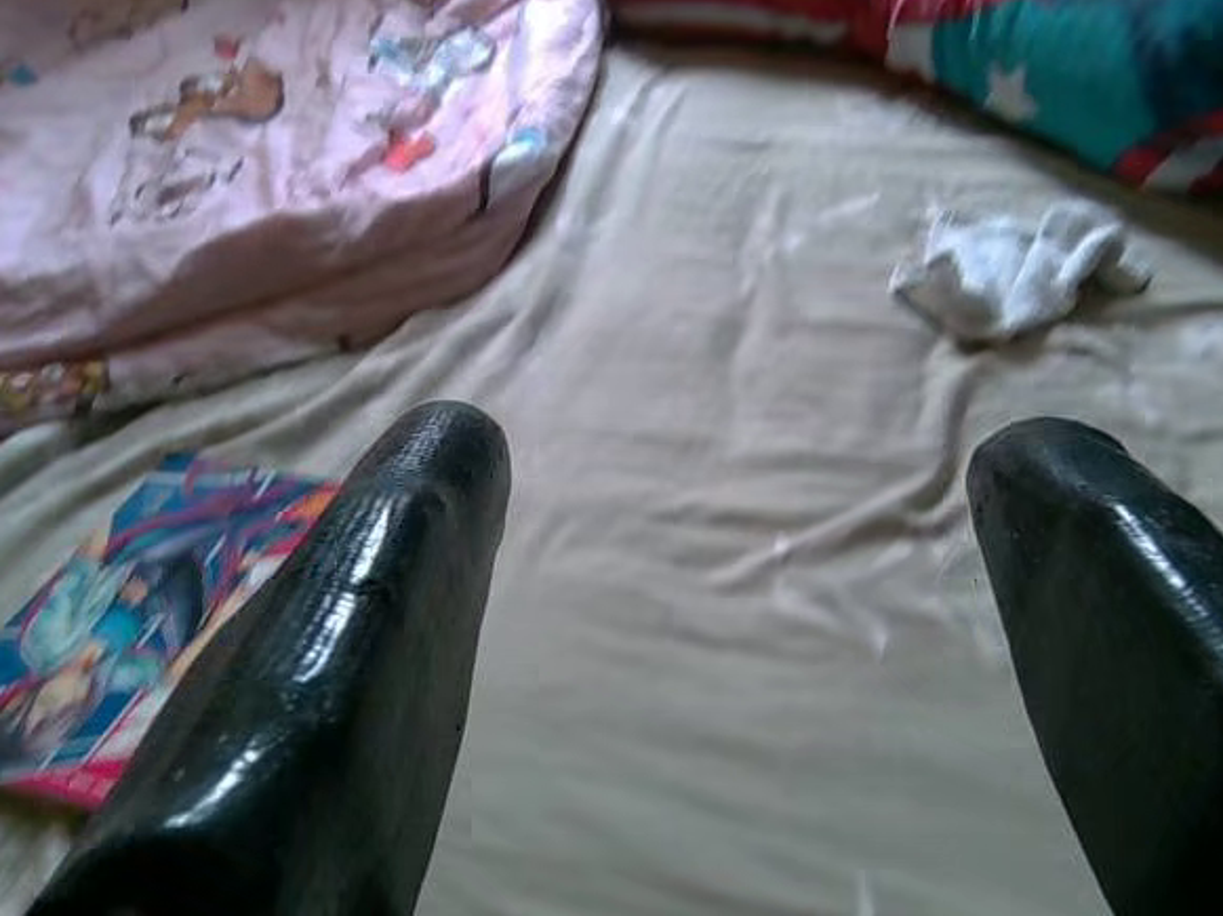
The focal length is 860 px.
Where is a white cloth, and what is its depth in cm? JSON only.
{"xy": [994, 279], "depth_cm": 65.4}
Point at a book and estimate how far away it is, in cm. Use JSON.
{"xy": [95, 651], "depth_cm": 45.8}
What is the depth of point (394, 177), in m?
0.80
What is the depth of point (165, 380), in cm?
62.0
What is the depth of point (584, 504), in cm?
53.4
